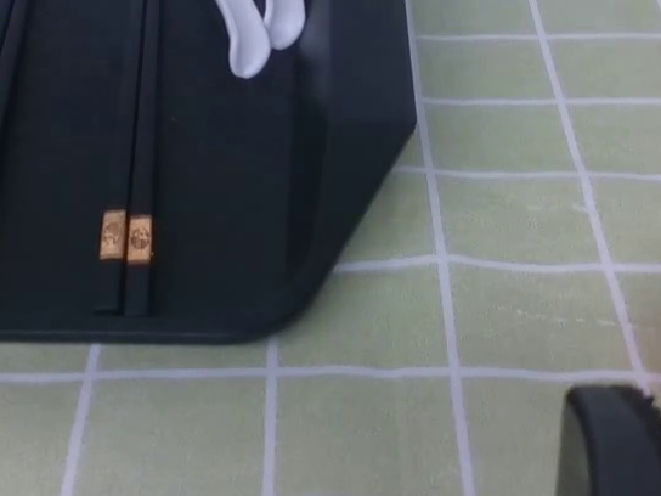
**In the actual world, the point at (564, 156) is how far from the point at (587, 236)?
A. 0.02 meters B. 0.04 meters C. 0.07 meters D. 0.12 meters**
B. 0.04 meters

**Depth reading at the point at (587, 236)?
A. 0.24 meters B. 0.37 meters**
B. 0.37 meters

**Work out how far the point at (564, 156) is from the camera's viewpoint.
A. 0.40 meters B. 0.19 meters**
A. 0.40 meters

